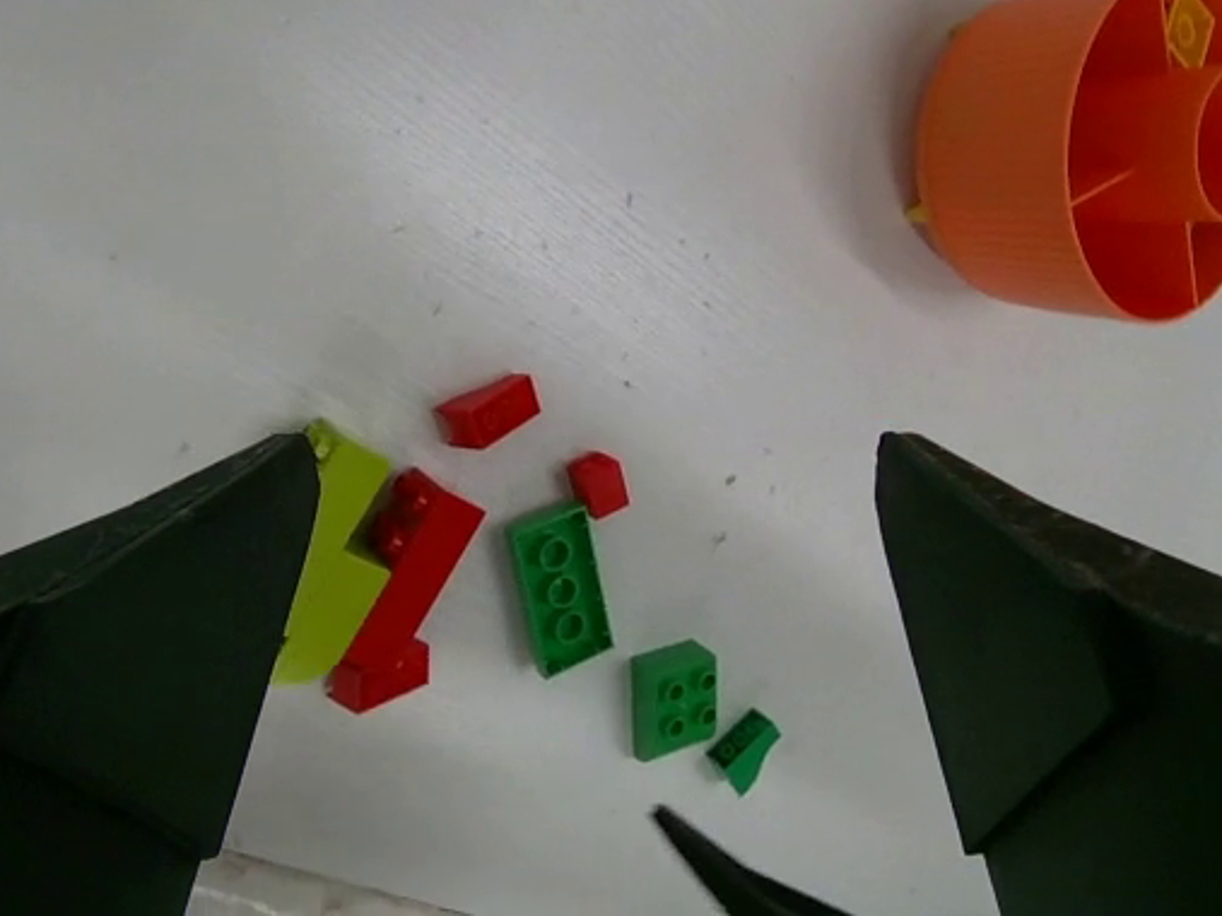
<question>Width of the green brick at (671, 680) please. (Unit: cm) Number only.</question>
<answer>3.7</answer>
